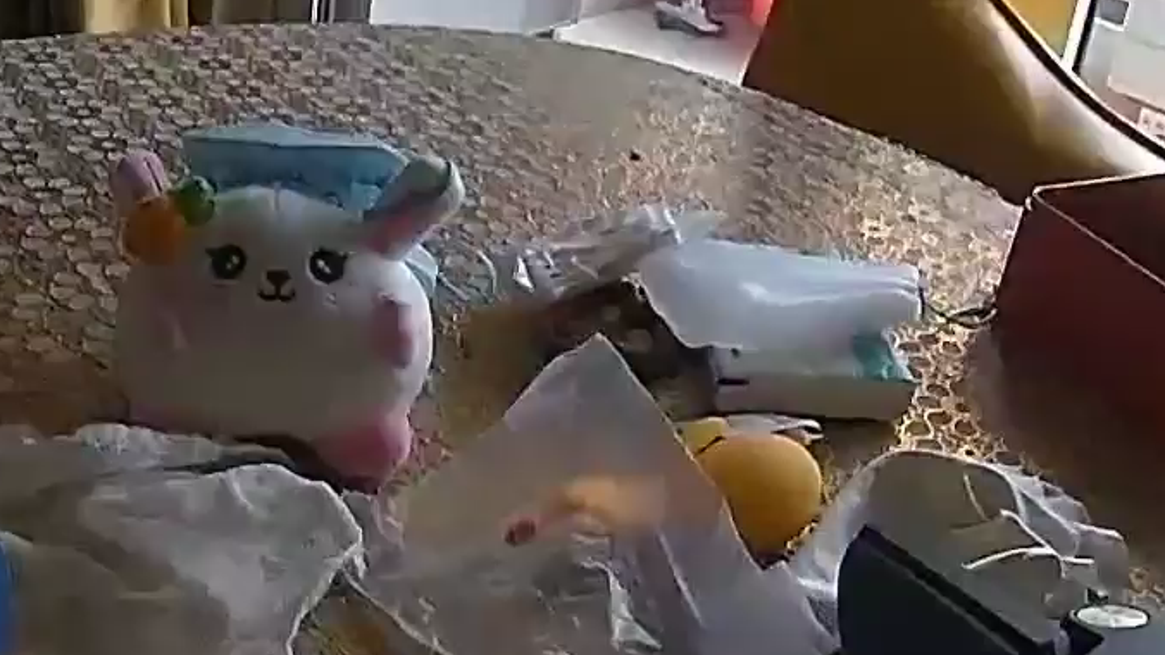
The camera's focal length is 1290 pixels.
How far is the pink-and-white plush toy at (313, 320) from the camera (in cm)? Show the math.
True size ≈ 10.5 cm
Edges: (119, 314), (432, 324)
Size in pixels = √((432 − 119)² + (324 − 314)²) = 313 px
Distance = focal length × true size / size in pixels = 1290 × 10.5 / 313 = 43.3 cm
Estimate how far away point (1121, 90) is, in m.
2.20
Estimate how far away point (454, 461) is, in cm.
43.3
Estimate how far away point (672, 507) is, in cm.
37.9
